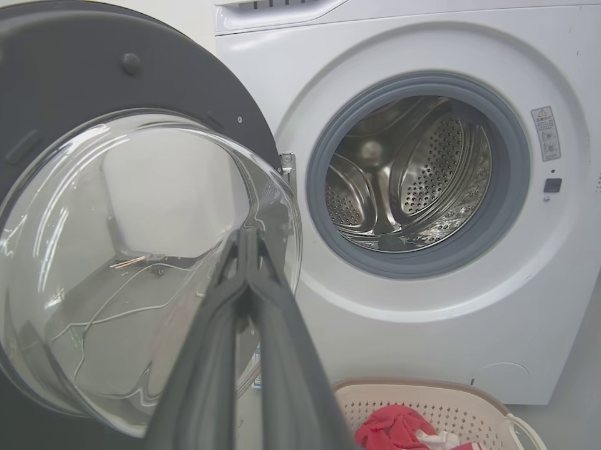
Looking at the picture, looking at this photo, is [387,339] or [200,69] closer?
[200,69]

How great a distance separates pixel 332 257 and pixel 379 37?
35.6 centimetres

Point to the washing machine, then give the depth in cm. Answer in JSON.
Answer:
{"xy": [427, 324], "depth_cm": 59.1}

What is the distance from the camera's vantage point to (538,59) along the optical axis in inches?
17.02

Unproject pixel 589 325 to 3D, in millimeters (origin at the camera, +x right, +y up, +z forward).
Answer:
(793, -279, 906)

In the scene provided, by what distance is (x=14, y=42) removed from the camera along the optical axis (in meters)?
0.166

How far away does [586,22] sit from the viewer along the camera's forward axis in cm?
40.8

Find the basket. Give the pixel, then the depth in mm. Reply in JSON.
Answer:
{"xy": [427, 394], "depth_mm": 574}

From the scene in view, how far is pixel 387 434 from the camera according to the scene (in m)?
0.550

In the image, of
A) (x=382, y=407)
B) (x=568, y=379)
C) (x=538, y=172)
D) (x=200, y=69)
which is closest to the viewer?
(x=200, y=69)

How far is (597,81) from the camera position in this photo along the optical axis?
432 mm

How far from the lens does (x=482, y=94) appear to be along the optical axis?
1.510 ft

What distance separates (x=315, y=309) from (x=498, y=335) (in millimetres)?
331

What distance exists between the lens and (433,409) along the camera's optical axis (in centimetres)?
58.1

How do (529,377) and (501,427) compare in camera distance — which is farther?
(529,377)

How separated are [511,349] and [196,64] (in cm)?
70.4

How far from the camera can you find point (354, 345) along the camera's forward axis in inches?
24.38

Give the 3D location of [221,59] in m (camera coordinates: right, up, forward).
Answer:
(-0.116, 0.246, 0.432)

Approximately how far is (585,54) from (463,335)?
47.2 centimetres
